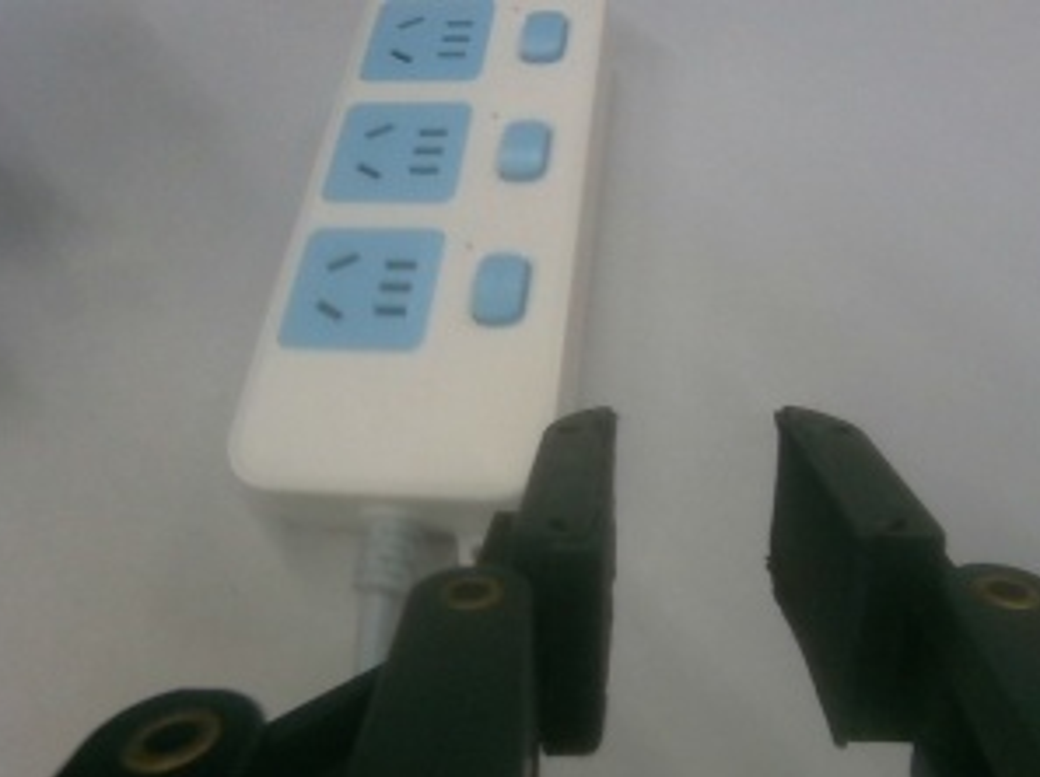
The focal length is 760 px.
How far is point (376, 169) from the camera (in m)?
0.191
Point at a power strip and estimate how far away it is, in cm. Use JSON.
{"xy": [411, 376], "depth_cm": 16.5}
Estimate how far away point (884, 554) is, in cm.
7.3
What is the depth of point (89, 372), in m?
0.203
